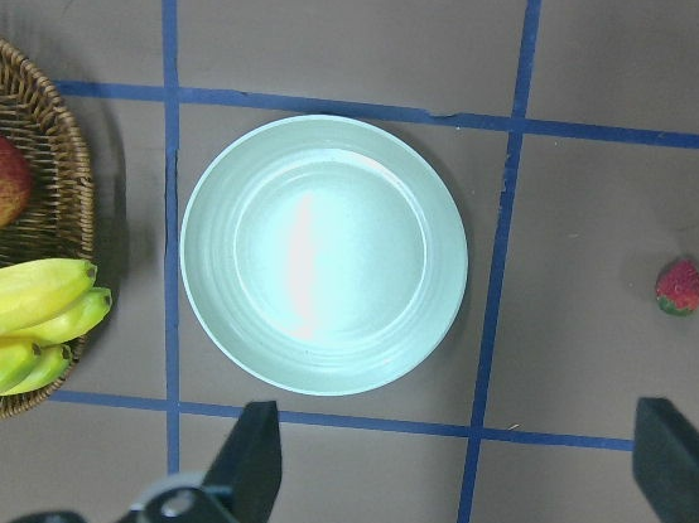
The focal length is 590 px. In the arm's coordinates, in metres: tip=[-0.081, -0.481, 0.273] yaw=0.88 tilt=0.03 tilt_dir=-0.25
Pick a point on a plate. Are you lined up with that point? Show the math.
Plate: at (323, 251)
Going straight down, the gripper lands at: (434, 238)
Gap right in the picture ≈ -0.078 m
Gap up in the picture ≈ -0.009 m
Picture right, in the arm's axes = (cos(yaw), sin(yaw)) = (cos(0.88), sin(0.88)) = (0.637, 0.771)
Picture up, in the arm's axes = (-sin(yaw), cos(yaw)) = (-0.771, 0.637)
Move = gap right · picture right + gap up · picture up = -0.078 · (0.637, 0.771) + (-0.009) · (-0.771, 0.637) = (-0.043, -0.066) m
Goal = tip + move = (-0.081, -0.481) + (-0.043, -0.066) = (-0.124, -0.547) m
Distance to move = √((-0.043)² + (-0.066)²) = 0.079 m
Lined up (within 0.02 m)? 0.079 ≥ 0.02, so no
